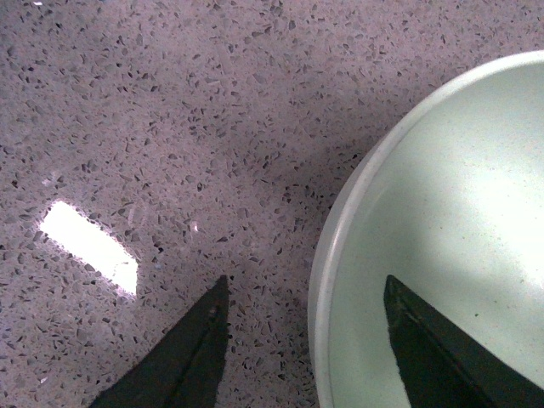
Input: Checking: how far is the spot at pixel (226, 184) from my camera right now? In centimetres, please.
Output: 11.9
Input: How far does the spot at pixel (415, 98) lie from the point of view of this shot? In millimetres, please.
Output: 134
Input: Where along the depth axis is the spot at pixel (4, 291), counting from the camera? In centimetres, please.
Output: 10.4
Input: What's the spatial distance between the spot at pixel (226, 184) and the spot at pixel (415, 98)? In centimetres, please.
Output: 8.2
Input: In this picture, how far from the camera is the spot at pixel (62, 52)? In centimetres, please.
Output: 11.1
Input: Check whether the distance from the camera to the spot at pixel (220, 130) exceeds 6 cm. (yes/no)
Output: yes
